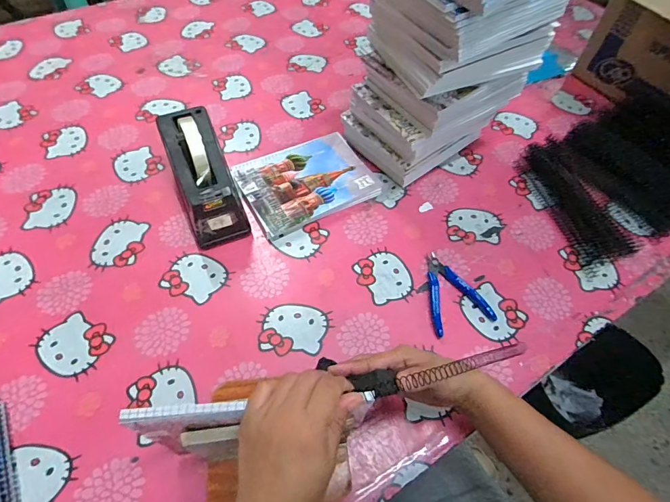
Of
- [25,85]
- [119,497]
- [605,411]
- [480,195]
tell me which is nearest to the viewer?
[119,497]

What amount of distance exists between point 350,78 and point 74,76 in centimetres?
56.4

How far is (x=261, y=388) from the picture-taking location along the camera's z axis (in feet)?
0.997

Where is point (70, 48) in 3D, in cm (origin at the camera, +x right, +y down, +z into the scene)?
(-57.6, -44.2, 83.9)

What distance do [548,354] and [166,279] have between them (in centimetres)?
51.7

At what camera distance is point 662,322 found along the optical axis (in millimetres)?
1454

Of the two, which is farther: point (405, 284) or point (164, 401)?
point (405, 284)

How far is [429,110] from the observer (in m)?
0.503

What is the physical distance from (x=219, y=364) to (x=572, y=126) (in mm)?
727

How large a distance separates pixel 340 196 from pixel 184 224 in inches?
9.48

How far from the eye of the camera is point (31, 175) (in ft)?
2.067

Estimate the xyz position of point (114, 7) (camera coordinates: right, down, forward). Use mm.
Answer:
(-535, -593, 936)

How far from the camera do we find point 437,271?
550 millimetres

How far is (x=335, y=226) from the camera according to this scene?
0.595 metres

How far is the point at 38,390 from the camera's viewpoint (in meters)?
0.448

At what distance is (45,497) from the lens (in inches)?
15.34

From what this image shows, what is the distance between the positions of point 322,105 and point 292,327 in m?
0.460

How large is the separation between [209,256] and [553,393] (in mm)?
1191

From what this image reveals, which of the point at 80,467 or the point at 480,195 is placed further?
the point at 480,195

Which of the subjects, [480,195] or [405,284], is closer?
[405,284]

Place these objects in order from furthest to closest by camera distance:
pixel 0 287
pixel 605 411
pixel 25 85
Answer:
pixel 605 411 → pixel 25 85 → pixel 0 287

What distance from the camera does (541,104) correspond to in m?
0.794

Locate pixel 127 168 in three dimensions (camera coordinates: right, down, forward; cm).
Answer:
(-34.7, -13.7, 64.4)
